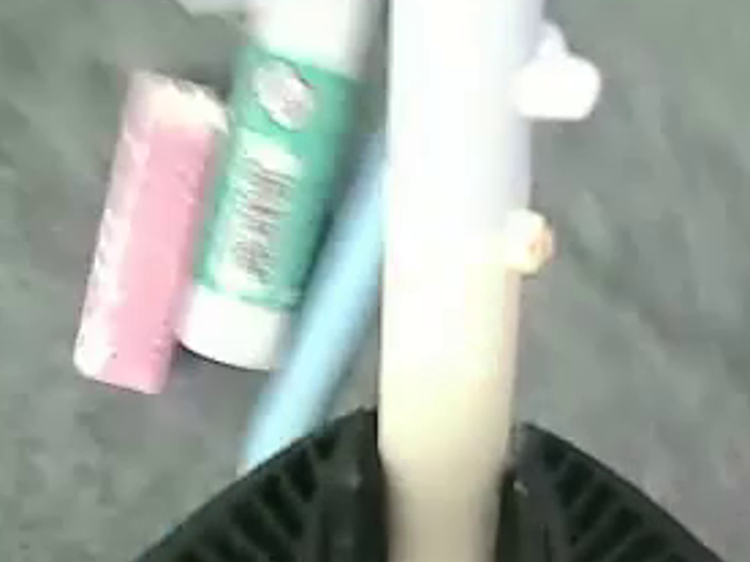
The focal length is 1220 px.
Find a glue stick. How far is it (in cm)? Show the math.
Position in the image: (294, 88)
Edge pixels: (232, 138), (338, 162)
Size in pixels = √((338 - 232)² + (162 - 138)²) = 109 px
Real size ≈ 2.1 cm
Depth = focal length · real size / size in pixels = 1220 · 2.1 / 109 = 23.5 cm
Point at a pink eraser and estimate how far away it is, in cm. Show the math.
Position in the image: (172, 120)
Edge pixels: (113, 383), (182, 83)
Size in pixels = √((182 - 113)² + (383 - 83)²) = 308 px
Real size ≈ 5.9 cm
Depth = focal length · real size / size in pixels = 1220 · 5.9 / 308 = 23.4 cm
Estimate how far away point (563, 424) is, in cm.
26.2
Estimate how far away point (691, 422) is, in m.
0.265
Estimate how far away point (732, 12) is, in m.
0.252
